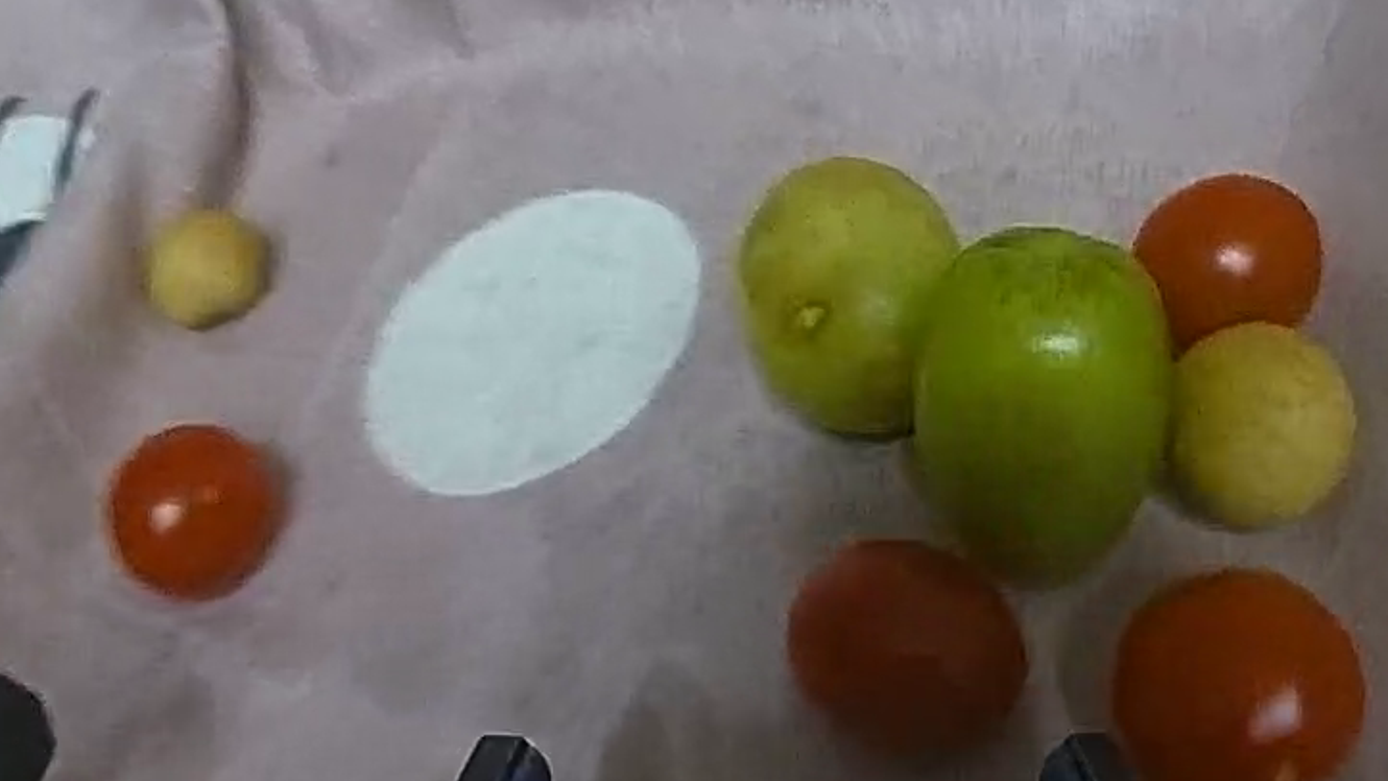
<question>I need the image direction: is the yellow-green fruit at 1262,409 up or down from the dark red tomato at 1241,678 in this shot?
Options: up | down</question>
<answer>up</answer>
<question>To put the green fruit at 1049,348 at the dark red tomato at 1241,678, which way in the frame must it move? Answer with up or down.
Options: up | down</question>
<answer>down</answer>
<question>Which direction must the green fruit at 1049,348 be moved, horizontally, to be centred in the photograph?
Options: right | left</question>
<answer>left</answer>
